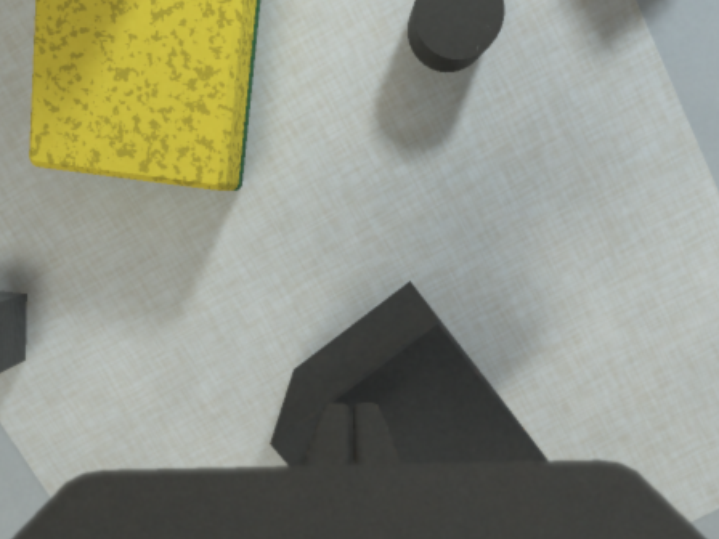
Q1. Which is closest to the camera between the cube located at [406, 390] and the cap located at [454, 16]? Answer in a sentence.
A1. That would be the cube.

Q2. Which is closest to the camera between the sponge located at [145, 63] and point [203, 260]? Answer in a sentence.
A2. That would be the sponge located at [145, 63].

Q3. Which is closest to the camera between point [159, 20] and point [703, 42]? Answer in a sentence.
A3. That would be point [159, 20].

Q4. i need the depth for point [639, 454]
Tell me briefly.
A4. Approximately 0.203 metres.

Q5. Estimate depth: point [532, 372]. Answer in a sentence.
A5. I'd say 0.196 metres.

